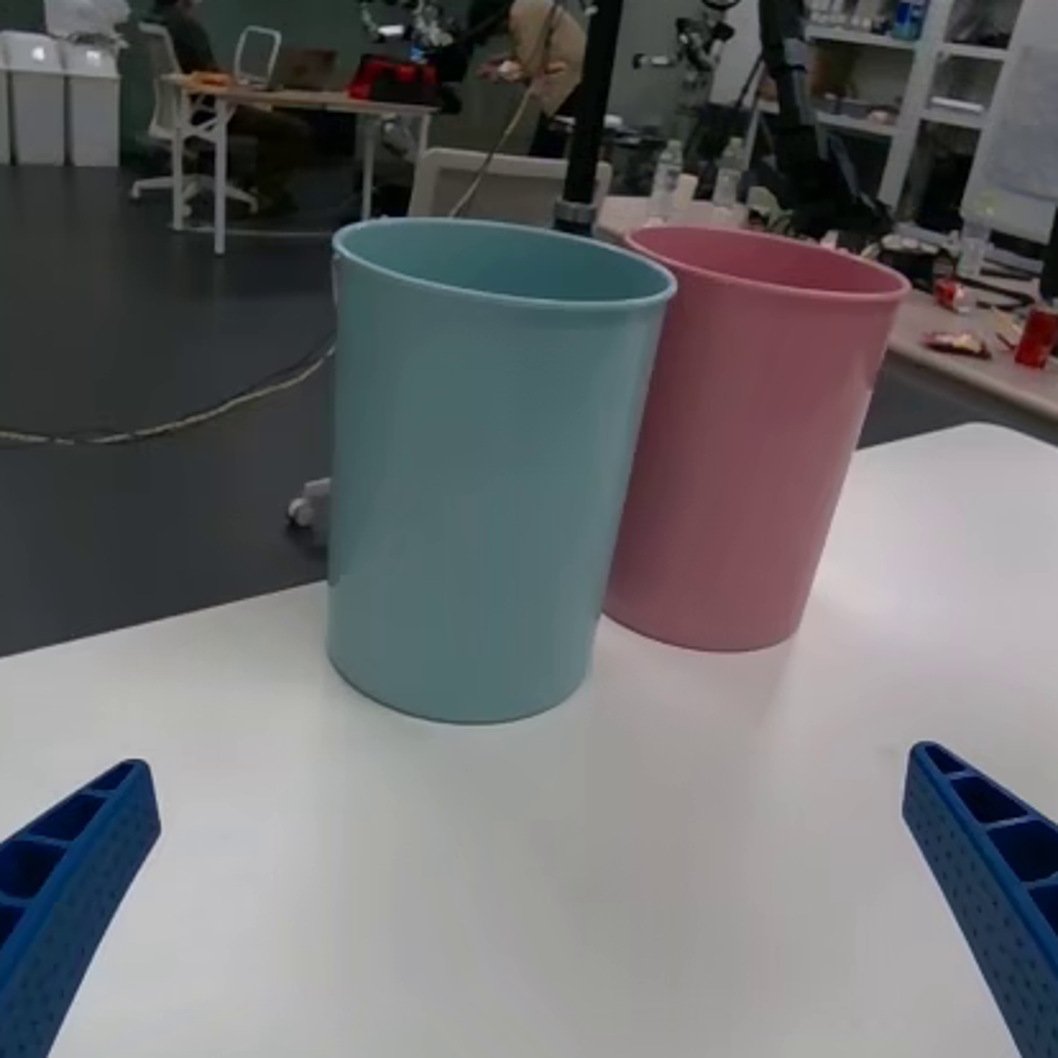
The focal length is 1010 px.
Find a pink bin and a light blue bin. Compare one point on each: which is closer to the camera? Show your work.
Pink bin: at (762, 382), depth ≈ 52.4 cm
Light blue bin: at (486, 422), depth ≈ 43.3 cm
Depths: 43.3 < 52.4
Answer: light blue bin
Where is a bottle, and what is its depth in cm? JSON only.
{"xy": [670, 167], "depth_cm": 267.4}
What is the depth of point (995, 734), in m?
0.565
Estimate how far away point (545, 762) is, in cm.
49.5
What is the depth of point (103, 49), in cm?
563.9
